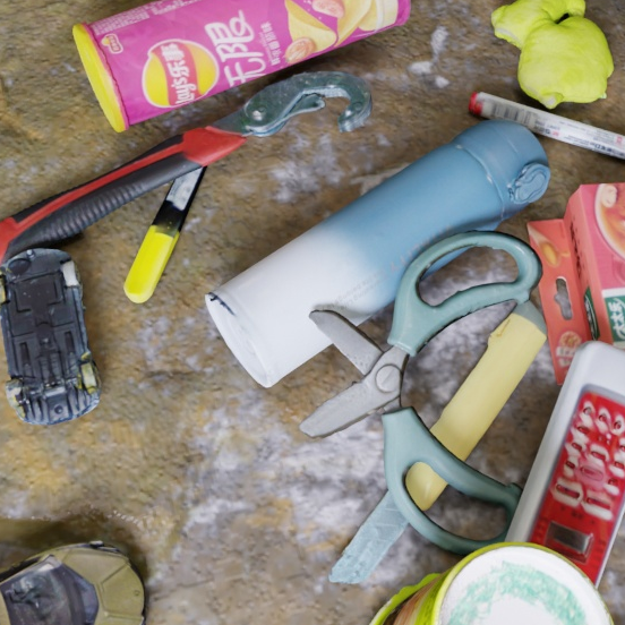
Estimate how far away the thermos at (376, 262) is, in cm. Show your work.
Edges: (226, 346), (540, 144)
Actual span across the line of sight ≈ 22.1 cm
Apparent span = √((540 - 226)² + (346 - 144)²) = 373 px
Focal length ≈ 1040 px
Distance from the camera = focal length × actual span / apparent span = 1040 × 22.1 / 373 = 61.6 cm
